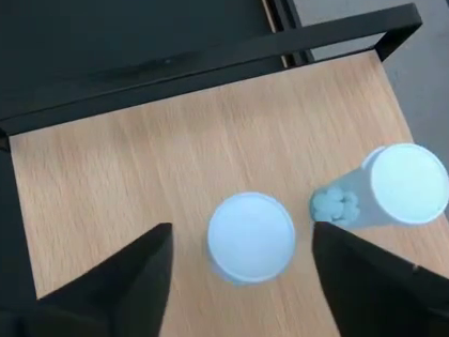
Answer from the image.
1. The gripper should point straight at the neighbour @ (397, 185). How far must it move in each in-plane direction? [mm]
50 to the right, 14 up
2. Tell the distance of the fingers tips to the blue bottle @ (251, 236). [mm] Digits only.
6
